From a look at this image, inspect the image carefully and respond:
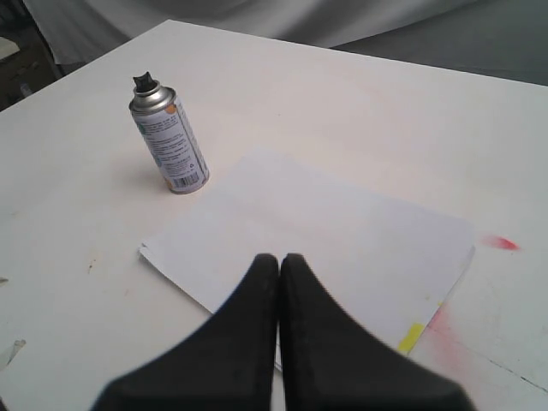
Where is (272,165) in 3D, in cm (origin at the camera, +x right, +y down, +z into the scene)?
(-0.1, -3.3, 58.0)

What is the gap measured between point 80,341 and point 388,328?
12.18 inches

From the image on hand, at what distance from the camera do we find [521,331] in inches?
14.00

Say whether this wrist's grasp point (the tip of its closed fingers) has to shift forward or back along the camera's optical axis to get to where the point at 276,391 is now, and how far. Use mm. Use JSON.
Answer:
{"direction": "forward", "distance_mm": 242}

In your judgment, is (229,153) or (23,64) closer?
(229,153)

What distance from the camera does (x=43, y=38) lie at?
7.929ft

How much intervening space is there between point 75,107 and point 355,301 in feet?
2.279

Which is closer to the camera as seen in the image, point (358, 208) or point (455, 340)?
point (455, 340)

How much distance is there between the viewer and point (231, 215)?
52.6 cm

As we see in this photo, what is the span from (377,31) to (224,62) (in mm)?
400

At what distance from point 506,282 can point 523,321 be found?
4.0cm

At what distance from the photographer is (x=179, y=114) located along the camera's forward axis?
50.6 cm

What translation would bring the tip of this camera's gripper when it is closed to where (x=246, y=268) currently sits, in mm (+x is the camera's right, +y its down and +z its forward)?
(-31, 53, 341)

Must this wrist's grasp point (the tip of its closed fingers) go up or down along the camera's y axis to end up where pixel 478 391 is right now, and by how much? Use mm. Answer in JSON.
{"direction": "down", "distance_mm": 123}

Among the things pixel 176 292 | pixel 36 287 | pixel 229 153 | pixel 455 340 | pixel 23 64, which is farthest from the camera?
pixel 23 64

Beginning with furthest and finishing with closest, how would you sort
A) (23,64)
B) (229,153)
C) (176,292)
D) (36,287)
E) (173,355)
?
(23,64)
(229,153)
(36,287)
(176,292)
(173,355)

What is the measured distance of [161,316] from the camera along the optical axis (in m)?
0.441

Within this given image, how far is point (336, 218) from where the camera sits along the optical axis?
485mm

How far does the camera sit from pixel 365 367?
0.062 meters

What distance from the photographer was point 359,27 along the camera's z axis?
3.405 ft

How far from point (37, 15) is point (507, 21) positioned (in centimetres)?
231.3

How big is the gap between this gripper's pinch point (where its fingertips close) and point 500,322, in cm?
32.2

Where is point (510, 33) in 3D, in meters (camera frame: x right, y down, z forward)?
(0.466, -0.305, 0.835)

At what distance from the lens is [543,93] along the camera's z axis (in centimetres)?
56.7

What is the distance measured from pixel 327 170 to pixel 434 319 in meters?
0.234

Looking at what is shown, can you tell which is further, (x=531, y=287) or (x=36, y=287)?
(x=36, y=287)

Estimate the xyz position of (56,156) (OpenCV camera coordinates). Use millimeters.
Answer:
(-367, -56, 720)
